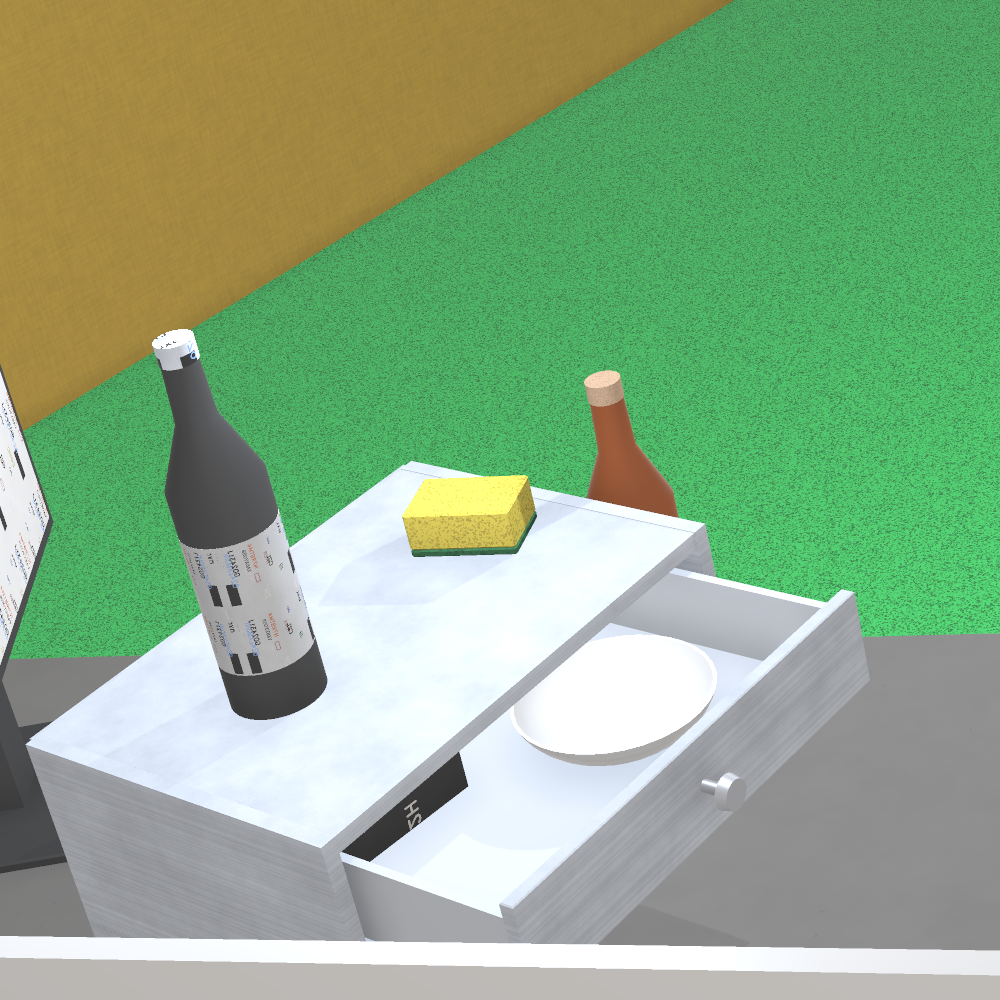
the bottle located at [235, 549] range from camera: 1.9 metres.
depth to the sponge located at [470, 516]: 2.1 metres.
nearest to cam (point [574, 344]|point [80, 711]): Point [80, 711].
